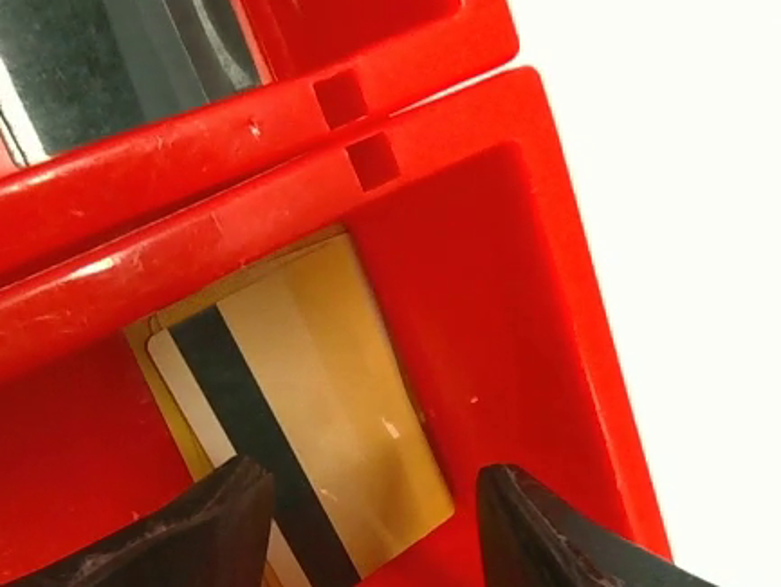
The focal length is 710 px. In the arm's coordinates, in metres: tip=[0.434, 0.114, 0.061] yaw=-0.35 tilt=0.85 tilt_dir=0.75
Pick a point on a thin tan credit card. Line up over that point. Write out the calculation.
Thin tan credit card: at (284, 376)
Going straight down, the gripper lands at: (310, 446)
Offset right in the image ≈ -0.007 m
Offset up in the image ≈ 0.018 m
Image right, in the arm's axes = (cos(yaw), sin(yaw)) = (cos(-0.35), sin(-0.35)) = (0.939, -0.343)
Image up, in the arm's axes = (-sin(yaw), cos(yaw)) = (0.343, 0.939)
Move = offset right × image right + offset up × image up = -0.007 × (0.939, -0.343) + 0.018 × (0.343, 0.939) = (0.000, 0.019) m
New position = tip + move = (0.434, 0.114) + (0.000, 0.019) = (0.434, 0.133) m
Length of the move = √(0.000² + 0.019²) = 0.019 m
Lined up before moving (within 0.02 m)? 0.019 < 0.02, so yes
